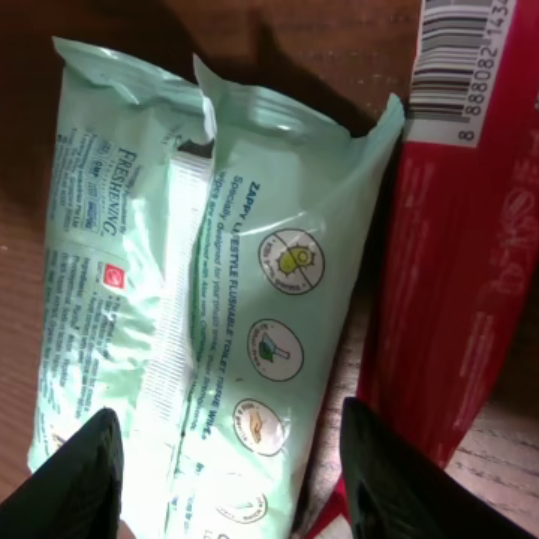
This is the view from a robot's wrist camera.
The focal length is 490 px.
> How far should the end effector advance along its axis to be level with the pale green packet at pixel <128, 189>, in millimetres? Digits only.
28
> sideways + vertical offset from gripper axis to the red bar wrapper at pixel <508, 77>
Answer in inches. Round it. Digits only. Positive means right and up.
[2, 3]
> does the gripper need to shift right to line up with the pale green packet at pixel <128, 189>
no
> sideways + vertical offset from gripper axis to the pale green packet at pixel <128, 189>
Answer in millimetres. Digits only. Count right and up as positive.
[-19, 43]
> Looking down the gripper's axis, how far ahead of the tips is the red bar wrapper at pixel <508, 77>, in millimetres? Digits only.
13
